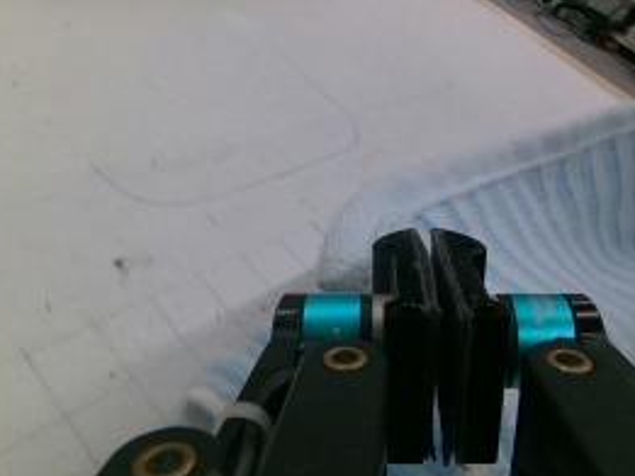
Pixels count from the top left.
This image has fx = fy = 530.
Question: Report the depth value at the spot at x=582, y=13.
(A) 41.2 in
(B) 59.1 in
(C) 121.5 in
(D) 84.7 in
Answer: C

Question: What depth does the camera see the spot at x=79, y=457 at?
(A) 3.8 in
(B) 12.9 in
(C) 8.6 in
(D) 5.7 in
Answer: D

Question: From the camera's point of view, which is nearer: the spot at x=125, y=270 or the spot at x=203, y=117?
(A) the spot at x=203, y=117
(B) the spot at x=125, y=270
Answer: B

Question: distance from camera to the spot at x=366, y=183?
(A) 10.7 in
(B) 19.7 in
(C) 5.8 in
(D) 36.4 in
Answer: A

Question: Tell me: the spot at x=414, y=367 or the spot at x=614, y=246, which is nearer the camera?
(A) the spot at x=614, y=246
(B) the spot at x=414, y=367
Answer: B

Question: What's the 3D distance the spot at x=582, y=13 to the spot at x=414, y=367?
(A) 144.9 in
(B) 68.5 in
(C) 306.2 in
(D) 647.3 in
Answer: A

